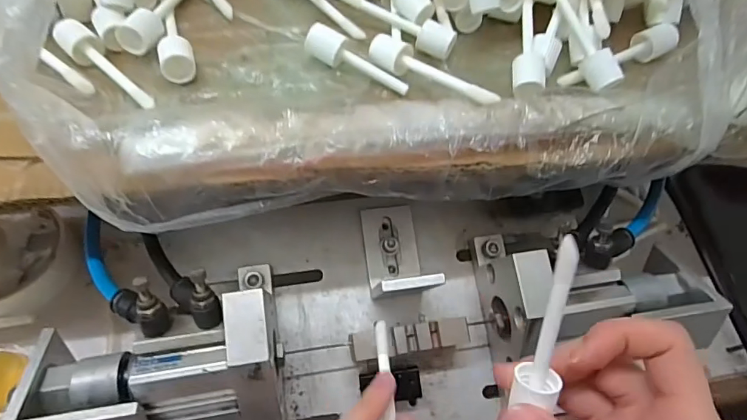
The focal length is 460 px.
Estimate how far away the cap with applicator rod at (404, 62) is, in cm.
26.1
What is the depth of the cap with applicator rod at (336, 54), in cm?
26.7
